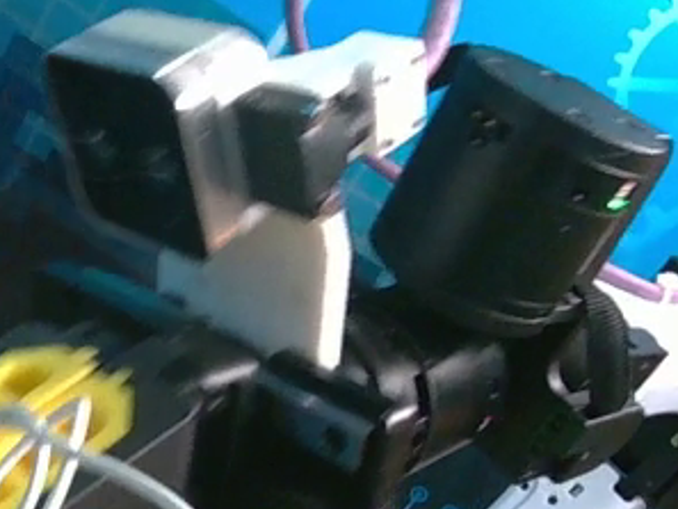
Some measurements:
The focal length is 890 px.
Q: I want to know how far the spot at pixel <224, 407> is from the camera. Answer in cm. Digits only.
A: 17.7
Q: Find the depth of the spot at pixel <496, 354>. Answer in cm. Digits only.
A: 26.7
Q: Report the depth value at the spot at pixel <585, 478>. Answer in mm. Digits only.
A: 516
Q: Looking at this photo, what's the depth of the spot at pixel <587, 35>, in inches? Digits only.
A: 30.0
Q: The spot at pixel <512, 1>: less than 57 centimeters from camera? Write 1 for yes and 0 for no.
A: 0
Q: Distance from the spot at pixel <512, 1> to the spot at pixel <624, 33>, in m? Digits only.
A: 0.094
